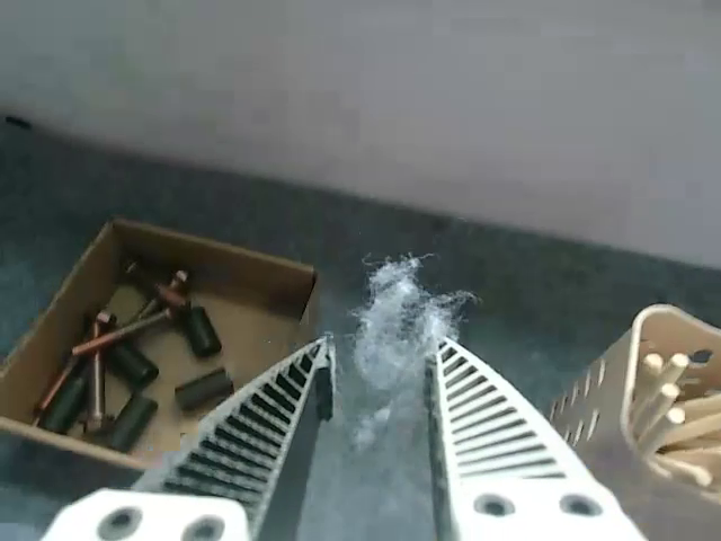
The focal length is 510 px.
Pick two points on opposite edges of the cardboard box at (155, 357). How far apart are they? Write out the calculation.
Actual span ≈ 15.5 cm
Opposite edges: (127, 466), (188, 236)
Span in the image = sqrt((188 - 127)^2 + (466 - 236)^2) = 238 px
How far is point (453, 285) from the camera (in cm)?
40.3
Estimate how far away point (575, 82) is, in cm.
31.9
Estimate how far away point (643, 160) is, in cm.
35.3
